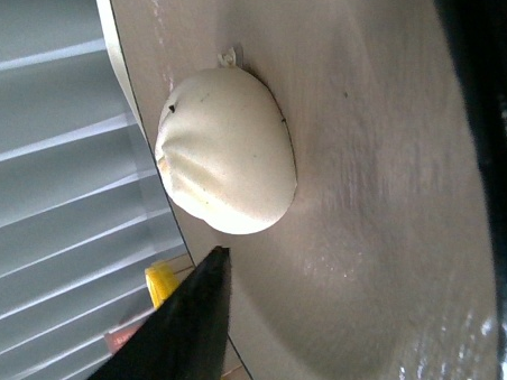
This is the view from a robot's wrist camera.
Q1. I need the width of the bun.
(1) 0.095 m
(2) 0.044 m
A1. (2)

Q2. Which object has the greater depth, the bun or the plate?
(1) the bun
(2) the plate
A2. (1)

